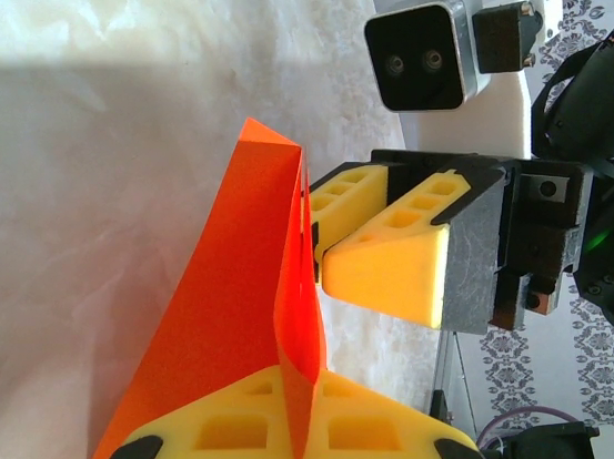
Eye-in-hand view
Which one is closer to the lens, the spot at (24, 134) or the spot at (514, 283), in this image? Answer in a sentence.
The spot at (24, 134) is nearer.
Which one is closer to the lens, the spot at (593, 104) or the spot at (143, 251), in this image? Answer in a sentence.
The spot at (143, 251) is nearer.
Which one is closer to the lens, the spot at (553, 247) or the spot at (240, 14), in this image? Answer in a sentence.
The spot at (553, 247) is nearer.
